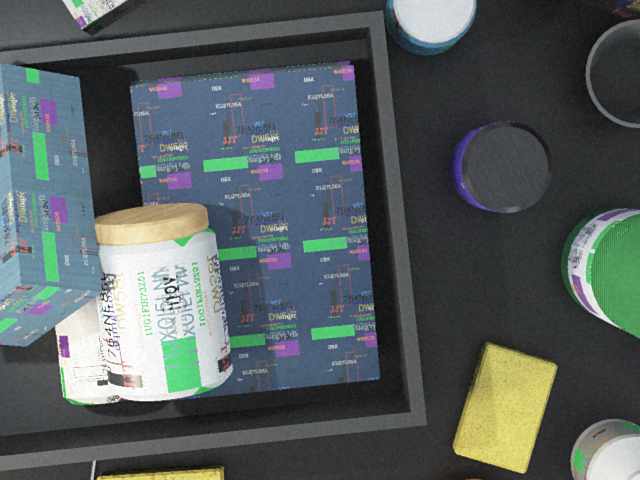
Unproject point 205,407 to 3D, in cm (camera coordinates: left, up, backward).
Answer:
(9.0, -13.2, -143.0)

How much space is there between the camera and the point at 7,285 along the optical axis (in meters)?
1.226

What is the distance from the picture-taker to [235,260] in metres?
1.339

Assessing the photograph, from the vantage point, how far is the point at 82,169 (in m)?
1.278

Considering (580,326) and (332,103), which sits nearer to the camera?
(332,103)

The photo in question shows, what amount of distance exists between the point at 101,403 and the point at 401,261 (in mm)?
254

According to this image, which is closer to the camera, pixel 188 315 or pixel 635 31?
pixel 188 315

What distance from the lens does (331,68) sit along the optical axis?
4.313 ft

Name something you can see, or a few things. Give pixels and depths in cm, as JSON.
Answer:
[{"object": "sponge", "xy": [504, 407], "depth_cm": 140.0}, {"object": "box", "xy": [43, 204], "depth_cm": 124.6}]

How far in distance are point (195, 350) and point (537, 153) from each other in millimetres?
283

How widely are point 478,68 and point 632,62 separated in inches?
4.73

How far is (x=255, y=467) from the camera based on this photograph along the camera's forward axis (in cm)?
143.4

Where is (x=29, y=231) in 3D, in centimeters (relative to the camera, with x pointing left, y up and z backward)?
(19.7, 0.6, -123.1)

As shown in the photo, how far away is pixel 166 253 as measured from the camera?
1.244 meters

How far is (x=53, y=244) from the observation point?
1.238 m

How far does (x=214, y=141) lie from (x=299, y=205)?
0.256ft

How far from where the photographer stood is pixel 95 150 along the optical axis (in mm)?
1422
